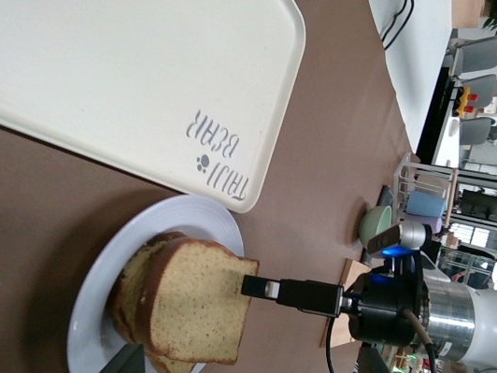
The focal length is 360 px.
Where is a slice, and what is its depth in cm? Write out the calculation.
Pixel: (191, 308)
Edge pixels: (180, 359), (208, 241)
Size in pixels = √((208 - 180)² + (359 - 241)²) = 121 px
Real size ≈ 10.7 cm
Distance from the camera = focal length · real size / size in pixels = 360 · 10.7 / 121 = 31.8 cm
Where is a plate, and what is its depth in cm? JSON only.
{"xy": [200, 217], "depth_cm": 36.0}
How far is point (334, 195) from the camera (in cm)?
74.7
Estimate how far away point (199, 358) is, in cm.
32.7
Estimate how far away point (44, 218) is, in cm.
26.0
